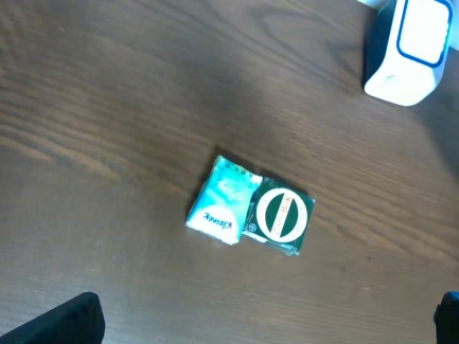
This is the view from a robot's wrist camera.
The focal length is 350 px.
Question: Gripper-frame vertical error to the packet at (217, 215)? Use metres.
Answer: 0.09 m down

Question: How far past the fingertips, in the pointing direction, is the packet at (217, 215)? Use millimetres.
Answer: about 213 mm

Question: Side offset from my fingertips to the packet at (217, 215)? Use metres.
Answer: 0.05 m left

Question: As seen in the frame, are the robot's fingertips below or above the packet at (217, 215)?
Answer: below

